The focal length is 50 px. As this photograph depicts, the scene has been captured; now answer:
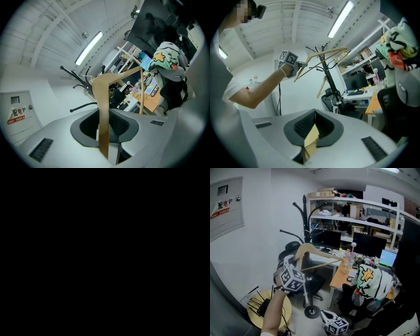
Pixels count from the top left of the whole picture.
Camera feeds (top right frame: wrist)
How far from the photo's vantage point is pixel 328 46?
1.935 m

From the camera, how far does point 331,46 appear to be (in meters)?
1.846

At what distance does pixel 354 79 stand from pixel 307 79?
48.08 inches

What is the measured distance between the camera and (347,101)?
1.573m

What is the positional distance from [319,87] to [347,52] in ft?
4.430

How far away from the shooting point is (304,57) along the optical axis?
125.3 centimetres

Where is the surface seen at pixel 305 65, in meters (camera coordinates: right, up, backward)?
(-0.072, 0.130, -0.353)

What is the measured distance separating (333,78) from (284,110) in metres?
1.630

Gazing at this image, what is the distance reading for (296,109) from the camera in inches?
33.99

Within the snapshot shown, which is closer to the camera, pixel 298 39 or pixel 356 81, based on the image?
pixel 356 81

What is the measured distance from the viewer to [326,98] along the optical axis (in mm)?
1063

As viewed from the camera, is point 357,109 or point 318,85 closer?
point 318,85

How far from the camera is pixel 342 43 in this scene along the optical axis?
5.582ft

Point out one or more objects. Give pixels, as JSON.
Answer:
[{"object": "tan scrap", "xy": [311, 138]}]

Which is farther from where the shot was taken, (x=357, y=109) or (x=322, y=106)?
(x=357, y=109)

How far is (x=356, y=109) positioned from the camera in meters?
1.367

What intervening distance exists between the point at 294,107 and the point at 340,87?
155.8 cm

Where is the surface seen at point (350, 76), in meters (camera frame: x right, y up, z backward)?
(1.538, 0.300, -1.839)
